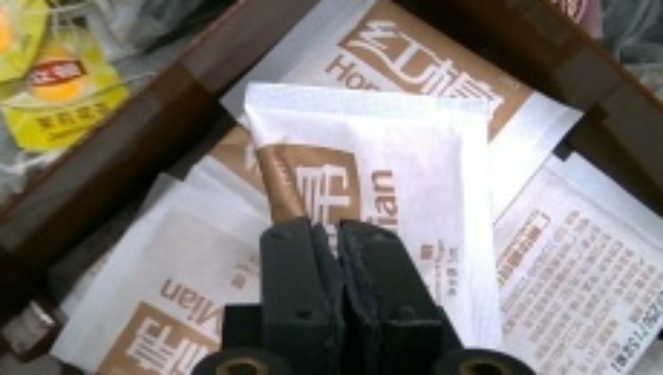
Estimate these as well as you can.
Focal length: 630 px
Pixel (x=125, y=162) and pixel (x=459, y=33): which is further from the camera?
pixel (x=459, y=33)

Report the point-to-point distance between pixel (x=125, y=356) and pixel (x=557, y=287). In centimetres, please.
9.5

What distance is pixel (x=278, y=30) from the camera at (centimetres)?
14.8

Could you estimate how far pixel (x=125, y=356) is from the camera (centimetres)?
13.0

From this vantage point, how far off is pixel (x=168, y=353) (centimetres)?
13.0

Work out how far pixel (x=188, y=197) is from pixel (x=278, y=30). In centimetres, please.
4.4

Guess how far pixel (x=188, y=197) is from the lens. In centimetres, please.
14.5

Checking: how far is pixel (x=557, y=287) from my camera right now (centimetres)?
13.9

